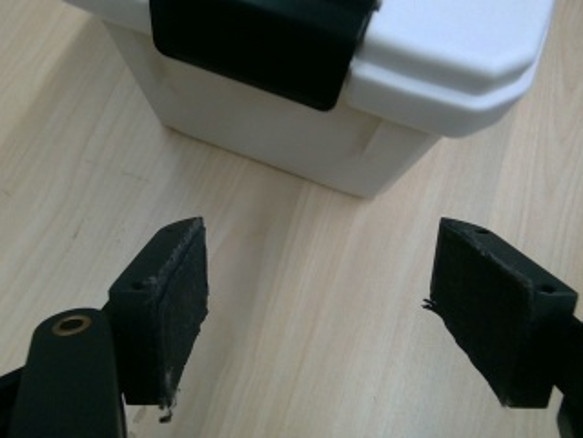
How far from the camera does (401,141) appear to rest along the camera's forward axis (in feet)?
0.534

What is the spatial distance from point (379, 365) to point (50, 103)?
0.272 meters

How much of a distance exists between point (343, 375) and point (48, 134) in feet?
0.791

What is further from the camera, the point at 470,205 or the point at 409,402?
the point at 470,205

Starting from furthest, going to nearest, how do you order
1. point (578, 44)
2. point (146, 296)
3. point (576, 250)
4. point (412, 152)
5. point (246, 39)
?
point (578, 44) > point (576, 250) > point (412, 152) > point (246, 39) > point (146, 296)

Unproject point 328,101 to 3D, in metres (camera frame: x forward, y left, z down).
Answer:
(0.131, -0.012, -0.039)

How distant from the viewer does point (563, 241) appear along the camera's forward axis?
255mm

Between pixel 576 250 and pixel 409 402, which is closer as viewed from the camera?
pixel 409 402

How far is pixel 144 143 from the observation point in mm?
258

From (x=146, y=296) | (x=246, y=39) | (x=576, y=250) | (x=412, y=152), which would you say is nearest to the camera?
(x=146, y=296)

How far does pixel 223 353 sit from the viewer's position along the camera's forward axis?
0.742 ft

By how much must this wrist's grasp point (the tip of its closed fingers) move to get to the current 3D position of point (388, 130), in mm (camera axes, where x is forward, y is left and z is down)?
(44, -31, -43)

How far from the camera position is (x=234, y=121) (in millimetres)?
209

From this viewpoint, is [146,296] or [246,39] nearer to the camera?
[146,296]

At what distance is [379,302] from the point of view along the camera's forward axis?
23.9 cm

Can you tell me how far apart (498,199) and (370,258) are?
0.095 m

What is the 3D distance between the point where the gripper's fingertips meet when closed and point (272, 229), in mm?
135

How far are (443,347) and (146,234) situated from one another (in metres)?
0.191

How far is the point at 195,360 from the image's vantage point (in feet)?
0.736

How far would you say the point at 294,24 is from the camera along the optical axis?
0.116 metres

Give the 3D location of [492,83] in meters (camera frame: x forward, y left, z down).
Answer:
(0.121, -0.061, -0.042)

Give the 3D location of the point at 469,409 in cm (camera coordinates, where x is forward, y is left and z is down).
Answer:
(22.6, -10.1, 10.9)

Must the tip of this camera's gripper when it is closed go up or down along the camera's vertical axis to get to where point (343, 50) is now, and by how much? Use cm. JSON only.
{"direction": "up", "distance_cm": 5.7}

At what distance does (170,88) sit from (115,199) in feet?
0.285

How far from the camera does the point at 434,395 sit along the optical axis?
22.7 cm

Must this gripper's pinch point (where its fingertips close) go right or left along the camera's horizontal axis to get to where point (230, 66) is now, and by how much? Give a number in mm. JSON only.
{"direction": "left", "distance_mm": 29}

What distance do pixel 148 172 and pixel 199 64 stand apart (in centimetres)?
13.0
